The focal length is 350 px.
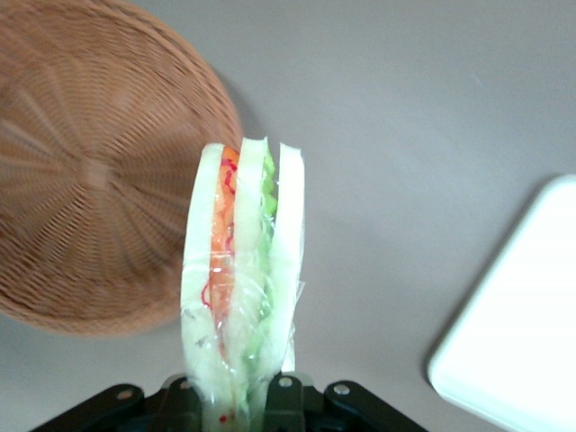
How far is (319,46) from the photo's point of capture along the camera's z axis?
32.8cm

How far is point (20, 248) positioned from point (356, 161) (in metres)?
0.328

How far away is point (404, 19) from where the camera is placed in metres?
0.324

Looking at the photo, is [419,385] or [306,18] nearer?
[306,18]

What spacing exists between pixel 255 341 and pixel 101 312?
10.05 inches

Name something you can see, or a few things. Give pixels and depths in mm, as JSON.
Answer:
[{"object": "empty basket", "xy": [91, 180], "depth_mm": 331}, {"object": "sandwich", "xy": [238, 271], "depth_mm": 122}]

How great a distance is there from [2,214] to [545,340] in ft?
1.823

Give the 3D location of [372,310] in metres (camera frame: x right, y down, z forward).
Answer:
(0.085, 0.094, 0.365)

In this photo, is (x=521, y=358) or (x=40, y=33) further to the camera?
(x=521, y=358)

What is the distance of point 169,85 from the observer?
31.2 centimetres

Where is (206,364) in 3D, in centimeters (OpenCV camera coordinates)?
(-2.7, 4.6, 11.1)

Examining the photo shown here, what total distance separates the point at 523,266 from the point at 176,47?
39.1 centimetres

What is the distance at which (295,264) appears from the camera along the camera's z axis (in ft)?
0.421

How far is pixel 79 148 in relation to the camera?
328 millimetres

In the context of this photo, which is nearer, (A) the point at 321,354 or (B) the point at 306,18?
(B) the point at 306,18

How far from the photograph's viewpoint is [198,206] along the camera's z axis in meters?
0.132

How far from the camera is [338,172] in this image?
0.346 metres

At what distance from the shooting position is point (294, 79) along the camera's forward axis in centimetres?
33.3
